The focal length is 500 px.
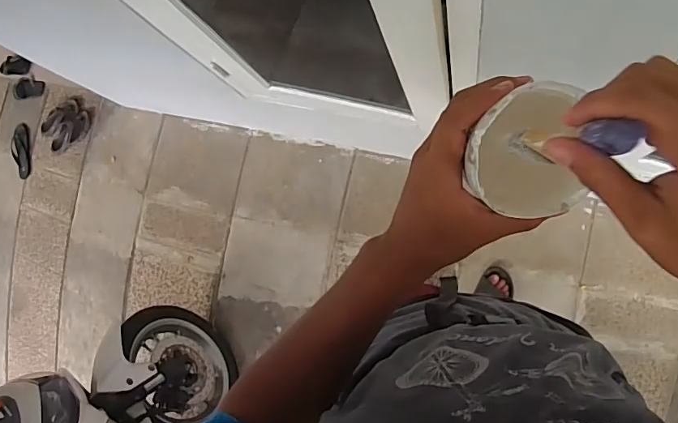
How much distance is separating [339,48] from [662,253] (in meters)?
1.541

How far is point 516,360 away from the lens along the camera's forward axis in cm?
34.0

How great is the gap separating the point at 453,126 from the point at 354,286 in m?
0.149

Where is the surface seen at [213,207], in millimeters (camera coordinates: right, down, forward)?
(-441, -13, 1707)

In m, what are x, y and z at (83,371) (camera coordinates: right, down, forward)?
(-1.115, 0.646, 1.832)

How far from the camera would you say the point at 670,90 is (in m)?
0.181

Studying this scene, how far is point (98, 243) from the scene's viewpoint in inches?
71.53

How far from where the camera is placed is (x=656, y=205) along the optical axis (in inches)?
7.58

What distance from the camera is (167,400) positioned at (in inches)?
52.28

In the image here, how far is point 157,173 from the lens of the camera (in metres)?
1.757

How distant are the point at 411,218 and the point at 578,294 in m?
1.260

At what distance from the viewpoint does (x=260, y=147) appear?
1.693 metres

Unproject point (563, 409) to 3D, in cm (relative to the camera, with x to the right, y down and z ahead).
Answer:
(13.0, 12.2, 26.3)

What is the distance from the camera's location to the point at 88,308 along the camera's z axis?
1777mm

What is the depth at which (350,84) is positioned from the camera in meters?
1.633
